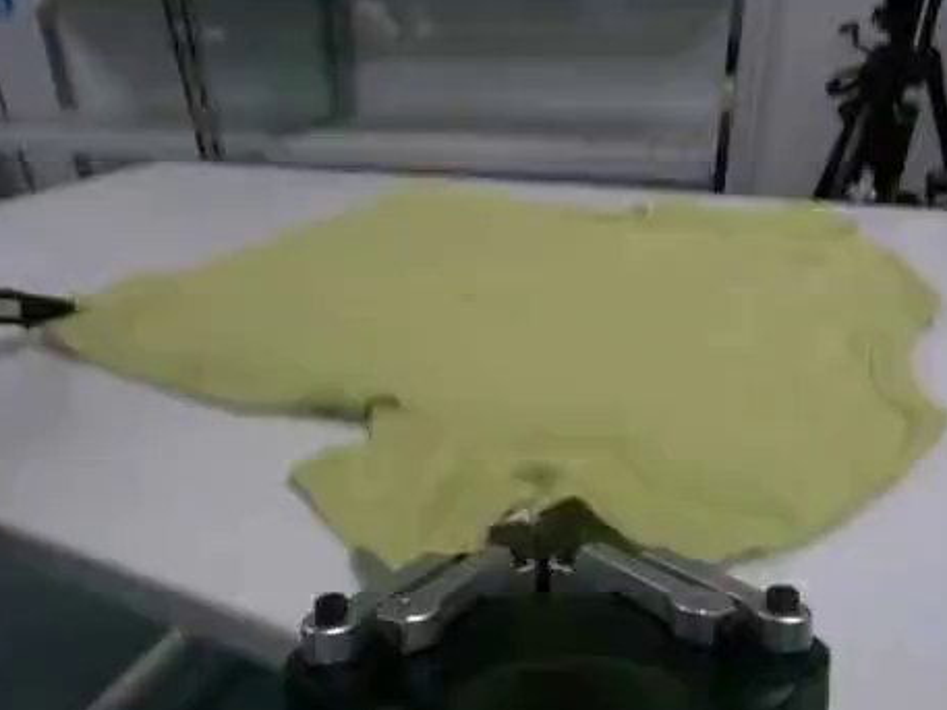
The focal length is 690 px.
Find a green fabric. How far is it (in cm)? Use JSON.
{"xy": [641, 359], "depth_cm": 37.4}
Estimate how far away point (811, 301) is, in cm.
42.4
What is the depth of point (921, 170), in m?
1.333
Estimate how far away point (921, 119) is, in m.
1.320
